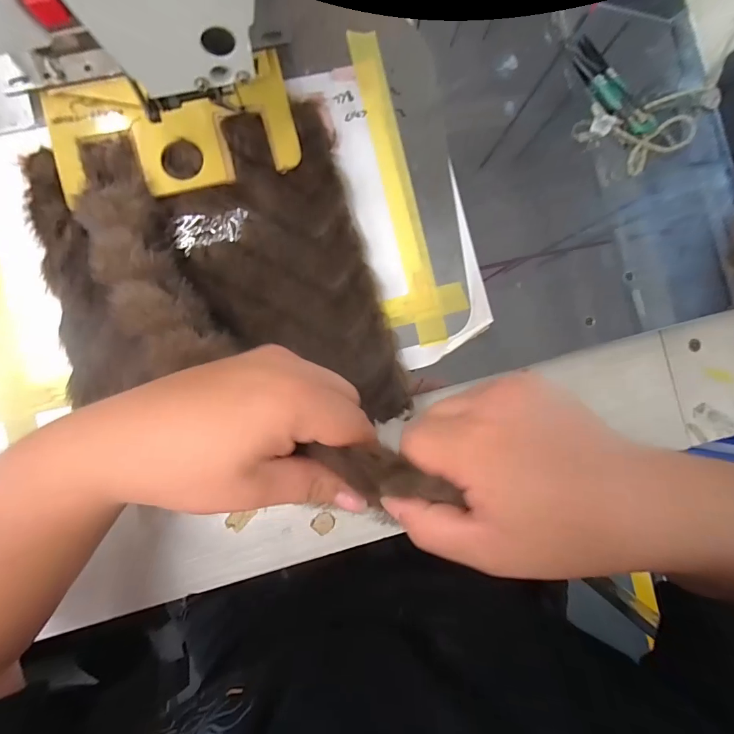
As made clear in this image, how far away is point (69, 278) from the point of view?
0.916 feet

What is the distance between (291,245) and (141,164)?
12.8 cm

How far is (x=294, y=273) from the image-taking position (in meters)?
0.29

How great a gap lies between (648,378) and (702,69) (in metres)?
0.28

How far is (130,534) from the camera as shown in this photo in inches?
12.31

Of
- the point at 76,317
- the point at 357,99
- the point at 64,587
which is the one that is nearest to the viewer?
the point at 64,587

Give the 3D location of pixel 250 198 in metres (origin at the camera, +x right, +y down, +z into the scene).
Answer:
(-0.092, -0.133, 0.292)

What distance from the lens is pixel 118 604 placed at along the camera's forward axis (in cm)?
30.9

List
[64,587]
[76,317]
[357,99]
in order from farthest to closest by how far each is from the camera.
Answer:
1. [357,99]
2. [76,317]
3. [64,587]

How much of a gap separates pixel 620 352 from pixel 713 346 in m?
0.09

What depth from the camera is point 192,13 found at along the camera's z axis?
0.18m

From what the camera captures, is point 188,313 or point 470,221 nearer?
point 188,313

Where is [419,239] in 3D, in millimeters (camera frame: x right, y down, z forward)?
(44, -107, 312)

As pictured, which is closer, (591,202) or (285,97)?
(285,97)

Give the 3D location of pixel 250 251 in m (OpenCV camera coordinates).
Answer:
(-0.092, -0.092, 0.294)

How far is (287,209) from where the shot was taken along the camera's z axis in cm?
29.4

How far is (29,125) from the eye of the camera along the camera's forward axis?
0.30 metres

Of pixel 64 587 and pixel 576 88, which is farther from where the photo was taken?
pixel 576 88

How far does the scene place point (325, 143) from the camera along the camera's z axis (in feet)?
0.97

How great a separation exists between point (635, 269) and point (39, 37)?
1.407ft

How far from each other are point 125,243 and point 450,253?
0.795 ft

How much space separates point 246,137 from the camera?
0.29 metres
